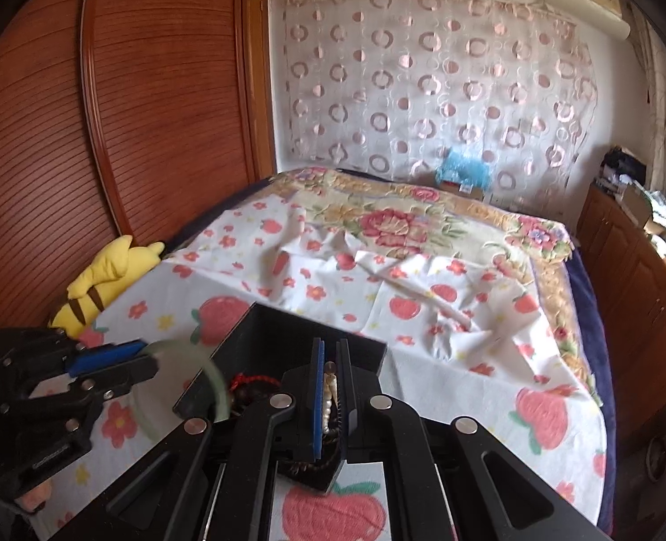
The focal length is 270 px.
Input: Depth reading at the surface at (458, 345) in centimetres? Reply in plain English.
Output: 53.6cm, roughly.
Input: Could you estimate how far the surface at (526, 95) is from the camera in centimetres? Reply in plain English.
Output: 114.4cm or so.
Input: Depth of the surface at (315, 88) from the viewer in centimetres? Reply in plain English.
Output: Its depth is about 172.1cm.
Input: Estimate the camera's range to the surface at (501, 410). In centimetres, please. Reply in plain English.
Output: The surface at (501, 410) sits about 20.3cm away.
Input: For this image, determine the depth of the surface at (459, 263). In centimetres, please. Reply in plain English.
Output: 81.8cm, roughly.
